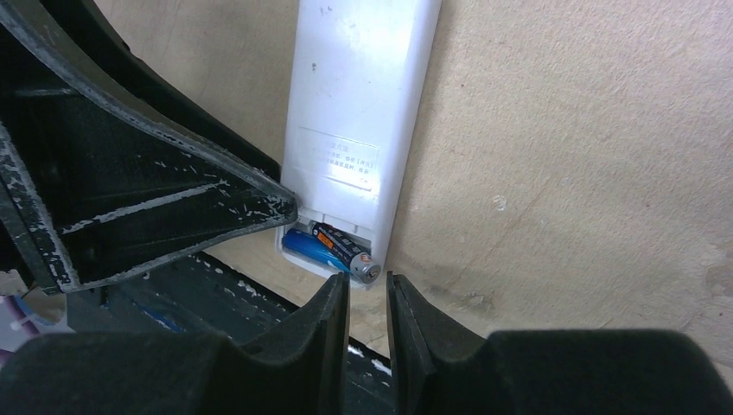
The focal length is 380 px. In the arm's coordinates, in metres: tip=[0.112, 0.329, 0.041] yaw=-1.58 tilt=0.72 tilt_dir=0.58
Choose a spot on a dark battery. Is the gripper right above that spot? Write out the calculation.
Dark battery: pixel (344, 249)
Going straight down, the gripper lands at: (383, 267)
Gap right in the image: about -0.017 m
Gap up in the image: about 0.007 m
Image right, in the arm's axes = (cos(yaw), sin(yaw)) = (cos(-1.58), sin(-1.58)) = (-0.009, -1.000)
Image up, in the arm's axes = (-sin(yaw), cos(yaw)) = (1.000, -0.009)
Move = gap right * image right + gap up * image up = -0.017 * (-0.009, -1.000) + 0.007 * (1.000, -0.009) = (0.007, 0.017) m
New position = tip + move = (0.112, 0.329) + (0.007, 0.017) = (0.119, 0.346) m
Distance to move = sqrt(0.007^2 + 0.017^2) = 0.018 m
Lined up (within 0.02 m)? 0.018 < 0.02, so yes
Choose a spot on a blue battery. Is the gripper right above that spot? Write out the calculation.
Blue battery: pixel (305, 246)
Going straight down, the gripper lands at: (383, 267)
Gap right in the image: about -0.041 m
Gap up in the image: about 0.003 m
Image right, in the arm's axes = (cos(yaw), sin(yaw)) = (cos(-1.58), sin(-1.58)) = (-0.009, -1.000)
Image up, in the arm's axes = (-sin(yaw), cos(yaw)) = (1.000, -0.009)
Move = gap right * image right + gap up * image up = -0.041 * (-0.009, -1.000) + 0.003 * (1.000, -0.009) = (0.003, 0.041) m
New position = tip + move = (0.112, 0.329) + (0.003, 0.041) = (0.115, 0.370) m
Distance to move = sqrt(0.003^2 + 0.041^2) = 0.041 m
Lined up (within 0.02 m)? 0.041 >= 0.02, so no
